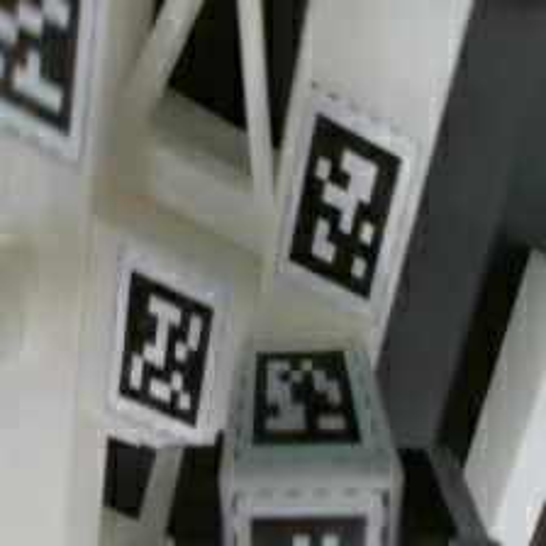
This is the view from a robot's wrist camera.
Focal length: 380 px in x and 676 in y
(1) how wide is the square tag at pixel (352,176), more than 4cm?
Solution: No.
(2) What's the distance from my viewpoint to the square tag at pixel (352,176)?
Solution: 8.8cm.
